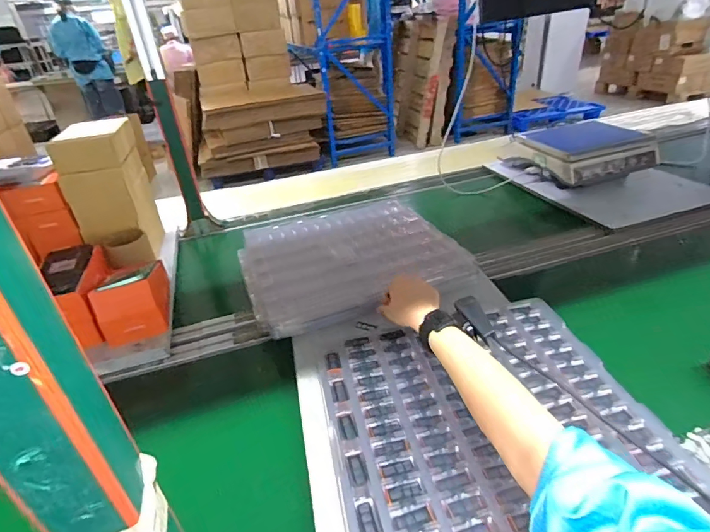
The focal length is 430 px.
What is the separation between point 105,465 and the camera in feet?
0.75

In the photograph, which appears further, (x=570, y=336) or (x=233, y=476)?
(x=570, y=336)

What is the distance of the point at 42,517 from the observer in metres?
0.23

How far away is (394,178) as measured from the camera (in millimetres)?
1481

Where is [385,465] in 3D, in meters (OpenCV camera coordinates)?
(0.036, 0.233, 0.498)

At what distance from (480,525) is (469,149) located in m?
1.28

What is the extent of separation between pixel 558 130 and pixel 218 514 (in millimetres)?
1617

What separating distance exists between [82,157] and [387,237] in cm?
63.9

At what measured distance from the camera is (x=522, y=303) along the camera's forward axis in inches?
29.40

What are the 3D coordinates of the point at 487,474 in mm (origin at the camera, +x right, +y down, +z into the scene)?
(150, 236, 483)

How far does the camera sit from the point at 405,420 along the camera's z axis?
1.811 ft

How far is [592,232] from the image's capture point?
1.07 meters

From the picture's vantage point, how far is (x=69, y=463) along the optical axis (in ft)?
0.70

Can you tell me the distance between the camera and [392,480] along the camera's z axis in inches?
19.00

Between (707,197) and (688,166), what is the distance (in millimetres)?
444

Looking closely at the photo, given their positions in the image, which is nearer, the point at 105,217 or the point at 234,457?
the point at 234,457

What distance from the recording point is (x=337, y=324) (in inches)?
29.12

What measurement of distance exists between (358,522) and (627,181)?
122.1 centimetres

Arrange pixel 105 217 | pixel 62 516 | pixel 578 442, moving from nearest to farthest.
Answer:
1. pixel 62 516
2. pixel 578 442
3. pixel 105 217

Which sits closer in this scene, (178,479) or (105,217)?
(178,479)

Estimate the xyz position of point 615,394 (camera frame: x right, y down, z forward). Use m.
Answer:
(0.341, 0.168, 0.559)

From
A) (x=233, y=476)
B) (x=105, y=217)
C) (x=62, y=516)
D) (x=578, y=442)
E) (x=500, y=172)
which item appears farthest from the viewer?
(x=500, y=172)

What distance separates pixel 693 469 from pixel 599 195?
3.253ft
